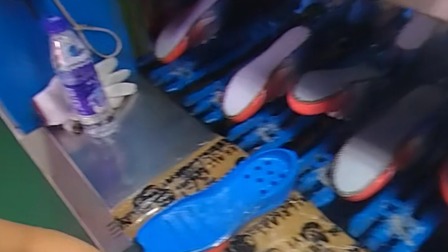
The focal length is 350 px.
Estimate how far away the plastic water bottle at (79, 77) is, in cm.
60.5
